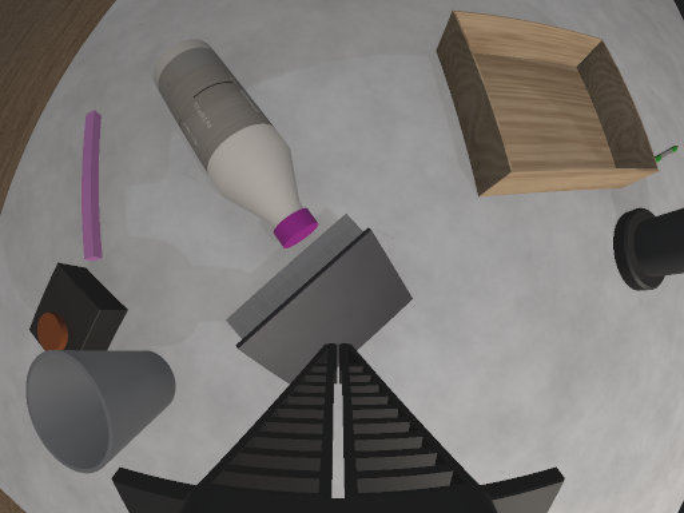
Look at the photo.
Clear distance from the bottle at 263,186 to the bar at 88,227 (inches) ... 3.4 in
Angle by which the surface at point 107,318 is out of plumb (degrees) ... 0°
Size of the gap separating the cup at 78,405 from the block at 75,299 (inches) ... 0.8 in
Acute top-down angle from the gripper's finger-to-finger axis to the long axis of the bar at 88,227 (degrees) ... 76°
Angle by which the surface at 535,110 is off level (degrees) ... 0°
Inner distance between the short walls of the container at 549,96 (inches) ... 7.6 in
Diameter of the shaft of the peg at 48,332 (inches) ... 1.3 in
